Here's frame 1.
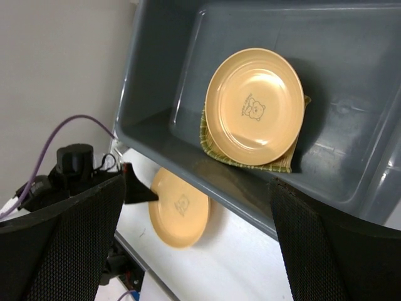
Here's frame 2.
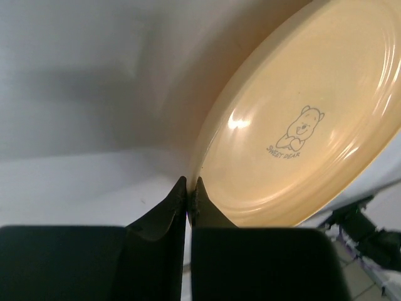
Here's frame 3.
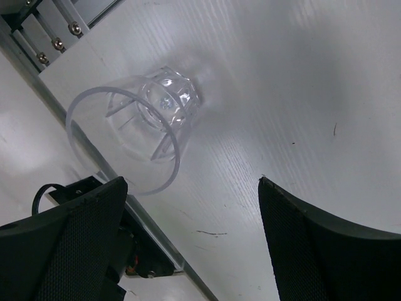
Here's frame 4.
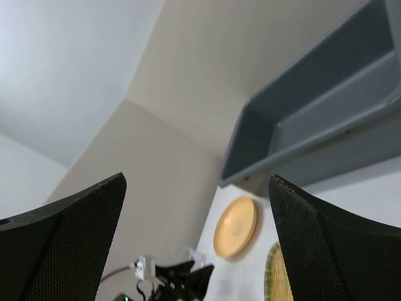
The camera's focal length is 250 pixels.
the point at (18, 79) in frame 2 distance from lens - 3.6 inches
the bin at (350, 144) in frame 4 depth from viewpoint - 17.2 inches
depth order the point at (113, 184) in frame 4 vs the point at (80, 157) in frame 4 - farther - The point at (80, 157) in frame 4
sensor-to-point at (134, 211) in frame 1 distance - 29.3 inches
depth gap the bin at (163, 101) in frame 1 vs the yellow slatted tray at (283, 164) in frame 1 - 7.4 inches
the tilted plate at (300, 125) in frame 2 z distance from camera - 7.0 inches
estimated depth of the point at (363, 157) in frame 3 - 8.6 inches
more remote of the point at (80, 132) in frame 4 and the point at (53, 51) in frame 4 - The point at (80, 132) in frame 4
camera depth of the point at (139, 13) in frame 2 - 3.7 inches
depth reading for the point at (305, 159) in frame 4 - 19.7 inches
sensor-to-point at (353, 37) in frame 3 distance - 6.8 inches
